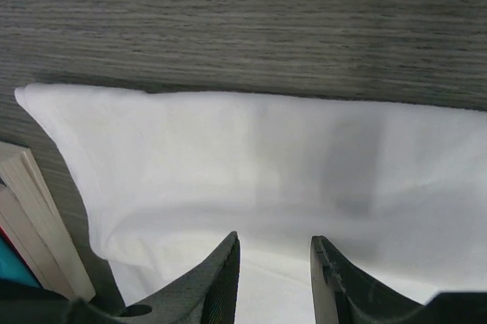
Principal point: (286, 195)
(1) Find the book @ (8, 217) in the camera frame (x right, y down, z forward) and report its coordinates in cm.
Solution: [-17.9, 1.4, 23.2]
